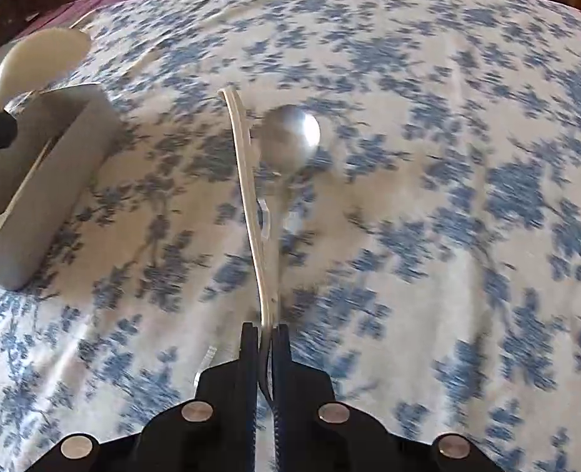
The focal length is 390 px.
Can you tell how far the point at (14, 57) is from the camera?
Roughly 14.5 cm.
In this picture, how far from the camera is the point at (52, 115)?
Roughly 36.4 cm.
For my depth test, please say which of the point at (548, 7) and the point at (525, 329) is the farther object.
The point at (548, 7).
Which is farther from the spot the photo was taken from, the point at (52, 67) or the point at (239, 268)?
The point at (239, 268).
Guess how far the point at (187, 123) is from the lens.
Roughly 33.9 cm.
